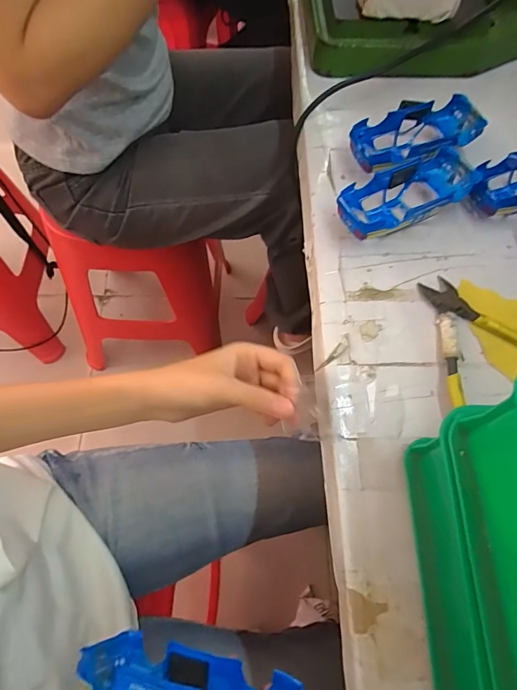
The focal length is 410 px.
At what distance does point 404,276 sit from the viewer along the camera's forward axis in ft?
1.25

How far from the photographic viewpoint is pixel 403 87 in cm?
50.6

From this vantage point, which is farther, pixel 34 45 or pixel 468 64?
pixel 468 64

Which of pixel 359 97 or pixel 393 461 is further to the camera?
pixel 359 97

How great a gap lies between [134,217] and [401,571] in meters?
0.55

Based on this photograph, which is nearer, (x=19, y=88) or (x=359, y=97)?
(x=19, y=88)

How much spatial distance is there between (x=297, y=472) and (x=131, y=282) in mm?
910

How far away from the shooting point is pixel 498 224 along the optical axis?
1.371 feet

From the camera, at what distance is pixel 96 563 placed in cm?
39.6

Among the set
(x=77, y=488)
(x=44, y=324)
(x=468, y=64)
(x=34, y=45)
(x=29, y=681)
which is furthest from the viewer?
(x=44, y=324)

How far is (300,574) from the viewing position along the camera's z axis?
3.055 ft

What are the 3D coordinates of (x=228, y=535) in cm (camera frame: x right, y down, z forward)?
(-3.6, 22.4, 47.8)

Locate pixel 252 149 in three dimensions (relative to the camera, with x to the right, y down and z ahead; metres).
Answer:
(-0.008, -0.274, 0.586)

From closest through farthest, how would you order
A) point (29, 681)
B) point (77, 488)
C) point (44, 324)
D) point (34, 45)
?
point (29, 681) → point (34, 45) → point (77, 488) → point (44, 324)

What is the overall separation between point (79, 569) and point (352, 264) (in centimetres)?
38.3

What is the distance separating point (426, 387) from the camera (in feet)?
1.11

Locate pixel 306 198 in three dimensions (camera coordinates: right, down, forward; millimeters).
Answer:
(48, -149, 426)

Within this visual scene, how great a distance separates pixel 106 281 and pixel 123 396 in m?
0.98

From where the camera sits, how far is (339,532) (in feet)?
0.96

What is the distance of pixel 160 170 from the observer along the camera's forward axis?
58.1cm

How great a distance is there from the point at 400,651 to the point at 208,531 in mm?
254

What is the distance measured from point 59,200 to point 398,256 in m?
0.48

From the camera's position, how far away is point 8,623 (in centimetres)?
29.4
